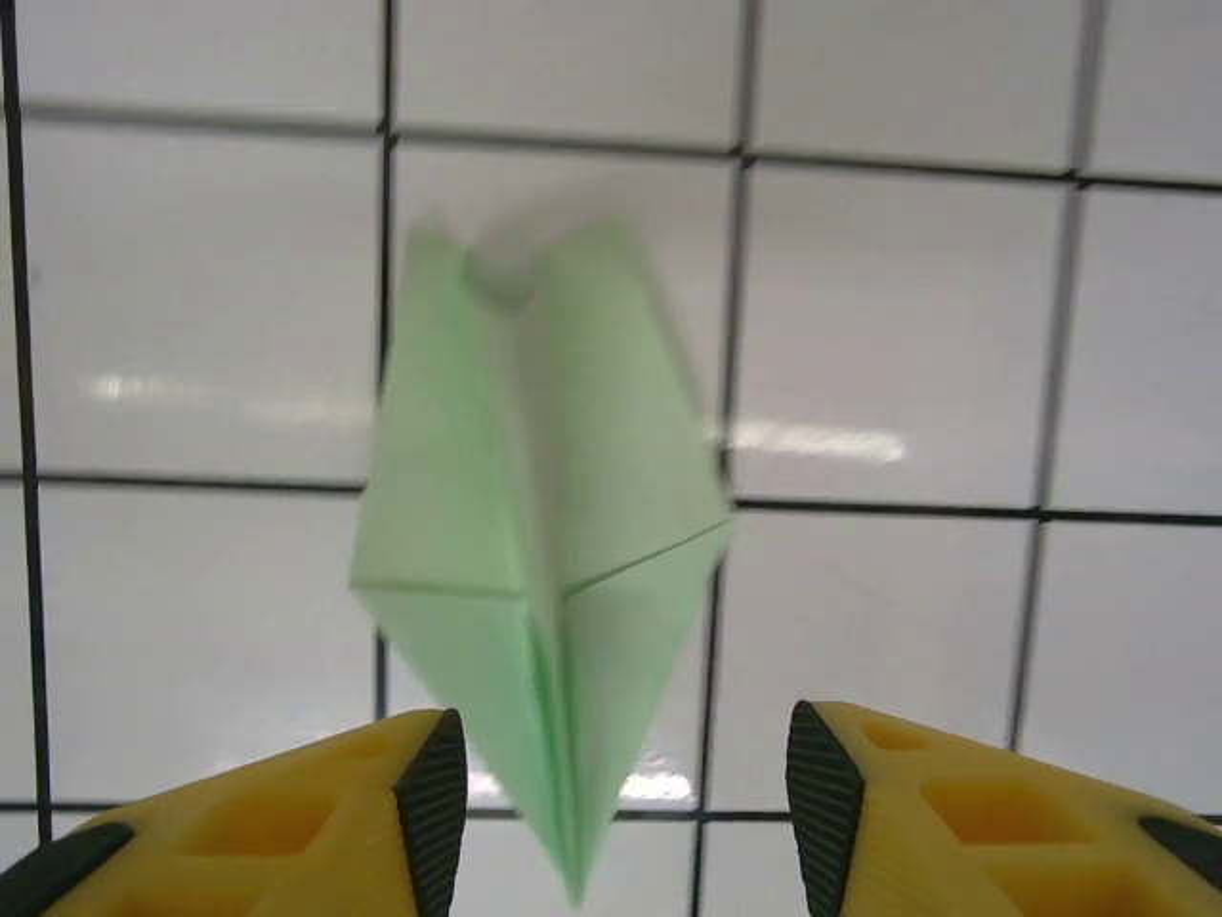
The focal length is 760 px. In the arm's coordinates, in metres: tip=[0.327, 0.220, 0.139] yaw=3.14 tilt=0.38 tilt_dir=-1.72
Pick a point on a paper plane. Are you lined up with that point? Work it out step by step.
Paper plane: pixel (545, 554)
Where the gripper would land: (596, 542)
Offset right in the image ≈ -0.016 m
Offset up in the image ≈ -0.003 m
Image right, in the arm's axes = (cos(yaw), sin(yaw)) = (cos(3.14), sin(3.14)) = (-1.000, 0.002)
Image up, in the arm's axes = (-sin(yaw), cos(yaw)) = (-0.002, -1.000)
Move = offset right × image right + offset up × image up = -0.016 × (-1.000, 0.002) + (-0.003) × (-0.002, -1.000) = (0.016, 0.003) m
Goal = tip + move = (0.327, 0.220) + (0.016, 0.003) = (0.343, 0.223) m
Distance to move = √(0.016² + 0.003²) = 0.016 m
Lined up (within 0.02 m)? 0.016 < 0.02, so yes
